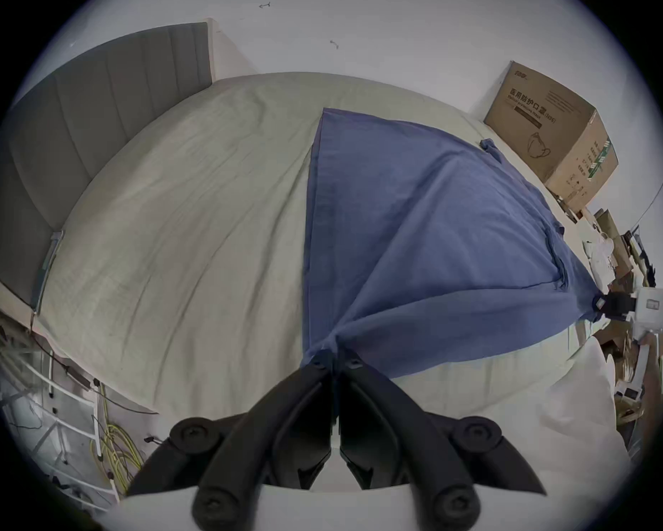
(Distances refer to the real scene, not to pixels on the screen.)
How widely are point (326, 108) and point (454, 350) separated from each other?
0.483 metres

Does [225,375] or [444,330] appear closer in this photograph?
[225,375]

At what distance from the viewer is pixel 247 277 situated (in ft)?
0.520

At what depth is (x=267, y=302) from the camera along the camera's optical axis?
0.497 ft

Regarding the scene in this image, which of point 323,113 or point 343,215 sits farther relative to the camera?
point 323,113

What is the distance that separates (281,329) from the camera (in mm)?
143

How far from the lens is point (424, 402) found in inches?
5.10

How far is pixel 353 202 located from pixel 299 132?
0.183 meters

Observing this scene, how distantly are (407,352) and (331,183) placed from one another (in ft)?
0.630

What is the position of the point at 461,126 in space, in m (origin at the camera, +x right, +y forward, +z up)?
(0.443, 0.494, 0.481)

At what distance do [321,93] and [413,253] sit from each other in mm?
530

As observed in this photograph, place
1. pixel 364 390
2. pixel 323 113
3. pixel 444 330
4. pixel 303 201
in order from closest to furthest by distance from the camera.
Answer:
pixel 364 390 < pixel 444 330 < pixel 303 201 < pixel 323 113

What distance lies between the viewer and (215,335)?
132mm

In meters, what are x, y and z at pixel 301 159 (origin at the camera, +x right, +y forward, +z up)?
(-0.040, 0.244, 0.140)

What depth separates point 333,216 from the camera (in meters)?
0.200

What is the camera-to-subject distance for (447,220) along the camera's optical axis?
0.703ft

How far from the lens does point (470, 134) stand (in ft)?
1.538
